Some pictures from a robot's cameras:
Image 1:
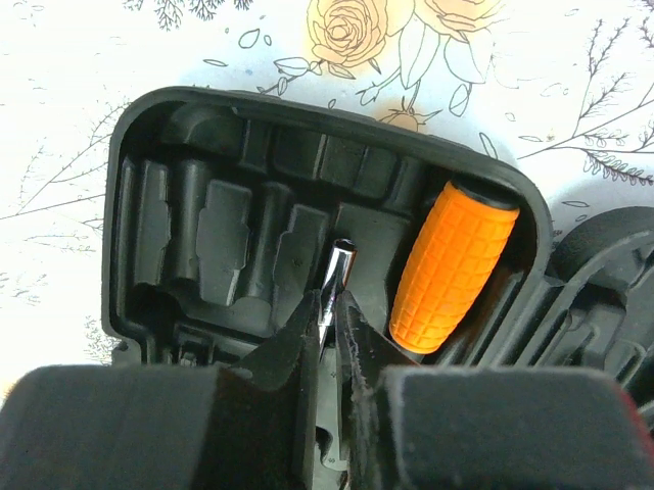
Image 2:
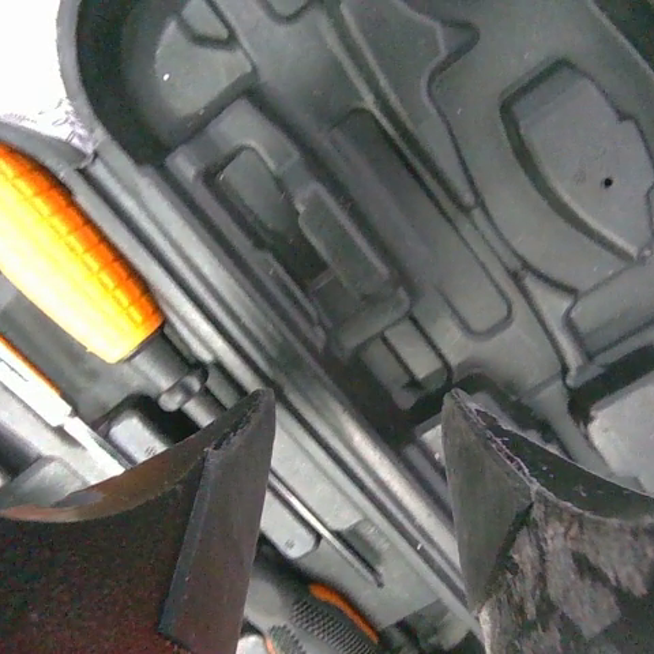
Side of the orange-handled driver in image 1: right.
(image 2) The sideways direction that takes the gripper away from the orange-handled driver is right.
